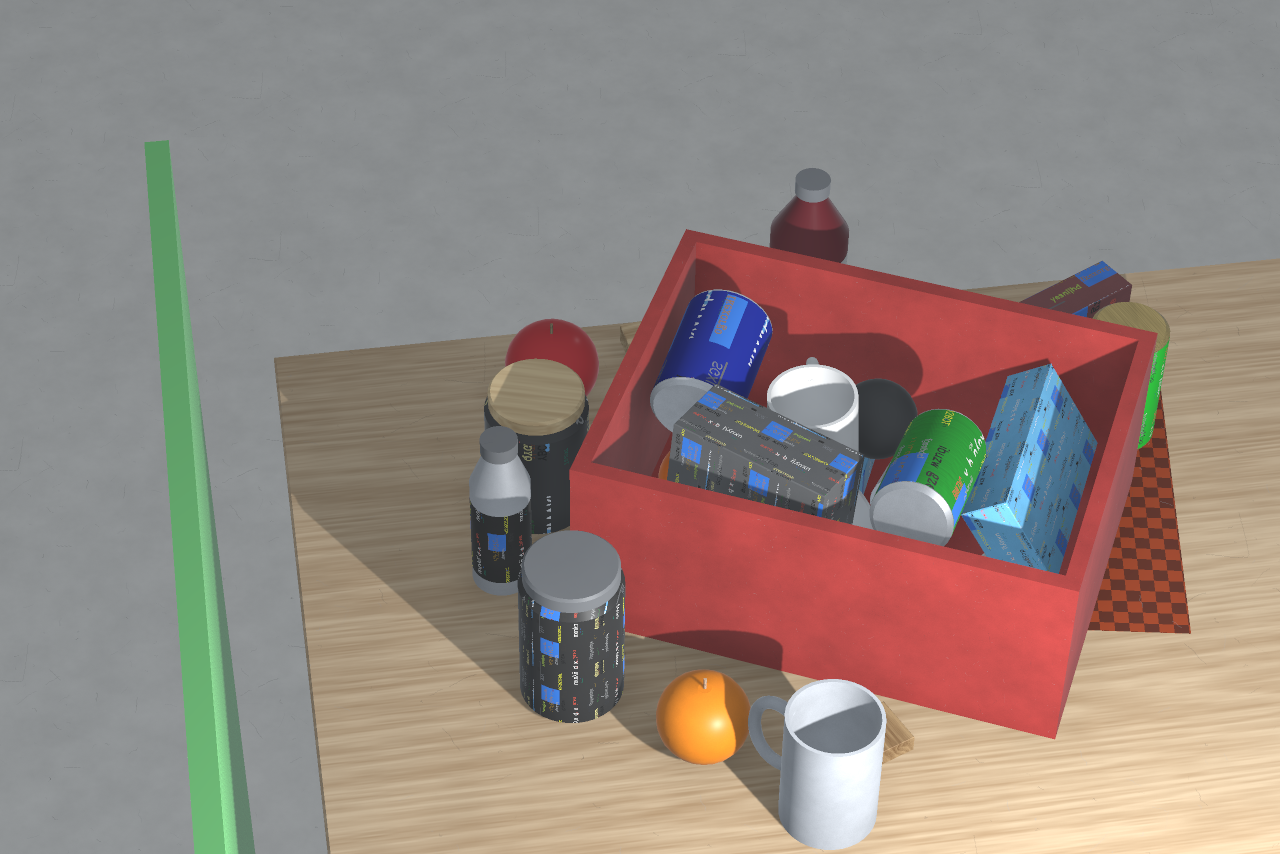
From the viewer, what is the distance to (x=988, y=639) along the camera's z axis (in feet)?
7.75

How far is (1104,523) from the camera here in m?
2.40

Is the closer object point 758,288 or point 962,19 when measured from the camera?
point 758,288

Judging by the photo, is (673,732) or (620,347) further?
(620,347)

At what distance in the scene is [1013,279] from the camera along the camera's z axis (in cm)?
394.9

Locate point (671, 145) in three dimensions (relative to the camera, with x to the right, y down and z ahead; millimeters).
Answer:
(42, -377, 4134)

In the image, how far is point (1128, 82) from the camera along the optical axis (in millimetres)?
4243

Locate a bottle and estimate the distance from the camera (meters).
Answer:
(499,512), 2.449 meters

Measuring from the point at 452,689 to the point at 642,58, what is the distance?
196.6 cm

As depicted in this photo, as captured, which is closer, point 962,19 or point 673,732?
point 673,732

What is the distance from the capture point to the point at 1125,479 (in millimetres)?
2528

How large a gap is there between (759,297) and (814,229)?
0.260 ft

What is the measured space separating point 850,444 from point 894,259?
5.035ft

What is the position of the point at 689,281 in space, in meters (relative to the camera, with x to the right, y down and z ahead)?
(0.041, -0.122, 2.584)

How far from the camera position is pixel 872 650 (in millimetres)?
2411

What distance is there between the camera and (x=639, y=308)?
3.90 m

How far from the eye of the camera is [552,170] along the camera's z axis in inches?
161.17

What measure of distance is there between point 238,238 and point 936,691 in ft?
5.89

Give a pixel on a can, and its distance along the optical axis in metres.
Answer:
(929,477), 2.348 metres
